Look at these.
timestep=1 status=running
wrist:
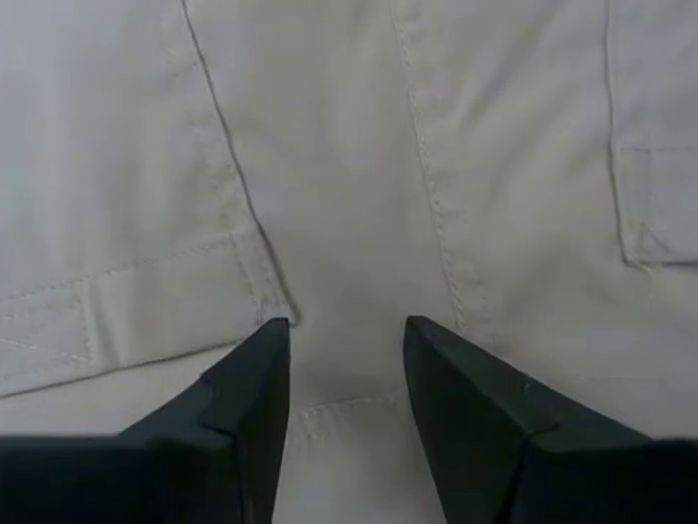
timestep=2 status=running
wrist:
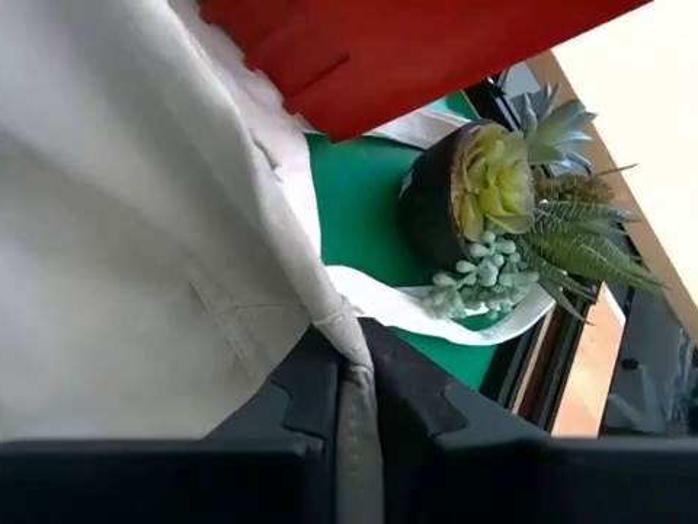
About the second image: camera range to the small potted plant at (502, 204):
281 millimeters.
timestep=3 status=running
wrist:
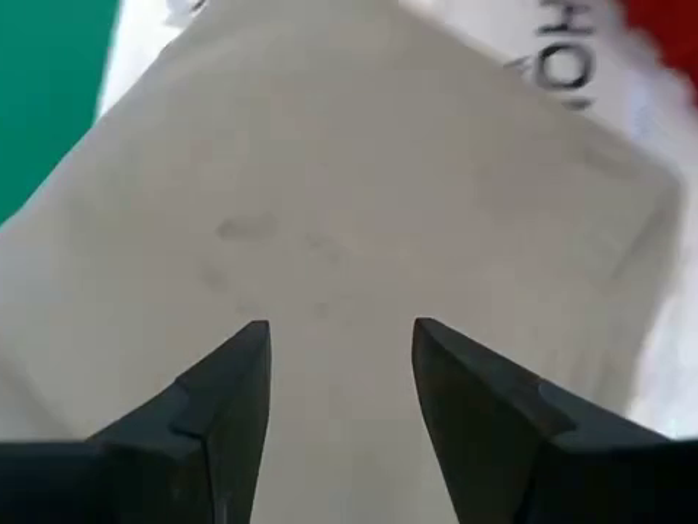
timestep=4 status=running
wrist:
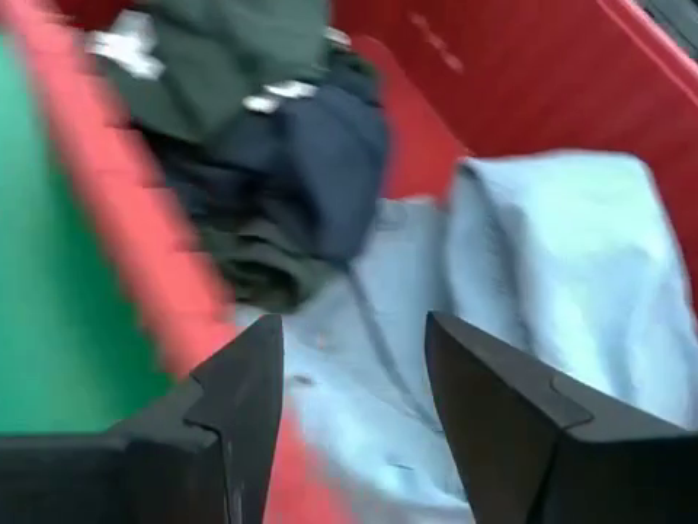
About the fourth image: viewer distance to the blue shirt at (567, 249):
340 millimeters.
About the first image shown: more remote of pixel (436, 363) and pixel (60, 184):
Pixel (60, 184).
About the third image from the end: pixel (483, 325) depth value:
346 millimeters.
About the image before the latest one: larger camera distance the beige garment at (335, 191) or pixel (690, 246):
Pixel (690, 246).
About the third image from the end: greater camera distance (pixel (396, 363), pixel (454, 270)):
Pixel (454, 270).
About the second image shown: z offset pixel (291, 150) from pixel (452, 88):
46 millimeters.
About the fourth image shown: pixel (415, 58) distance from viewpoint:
548 millimeters.
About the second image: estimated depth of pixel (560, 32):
177 millimeters.
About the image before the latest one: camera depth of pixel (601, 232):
219 millimeters.
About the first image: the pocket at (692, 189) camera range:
124 millimeters.
